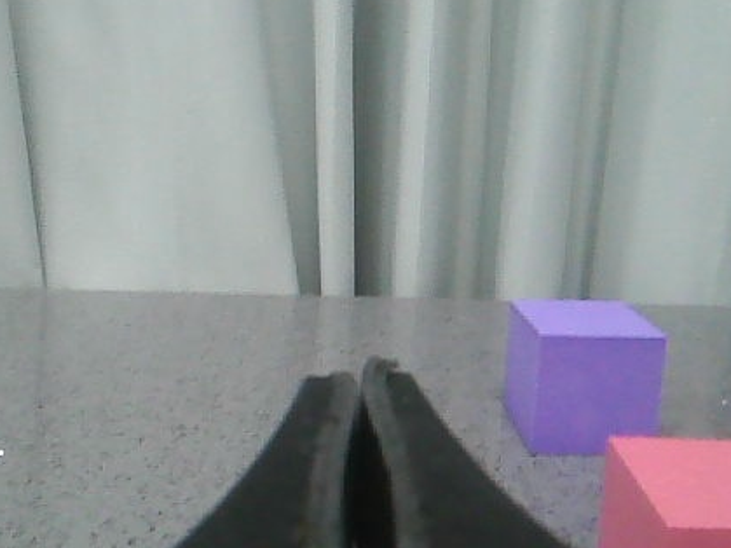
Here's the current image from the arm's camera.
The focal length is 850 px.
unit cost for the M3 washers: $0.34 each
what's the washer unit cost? $0.34 each
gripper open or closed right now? It looks closed, with the finger tips together.
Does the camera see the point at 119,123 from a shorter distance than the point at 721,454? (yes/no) no
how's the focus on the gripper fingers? blurry, out of focus
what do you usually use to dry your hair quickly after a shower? a hair dryer
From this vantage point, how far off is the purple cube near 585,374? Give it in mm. 413 mm
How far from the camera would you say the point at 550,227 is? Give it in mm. 690 mm
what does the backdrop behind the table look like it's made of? It looks like pale fabric curtain hanging in folds.
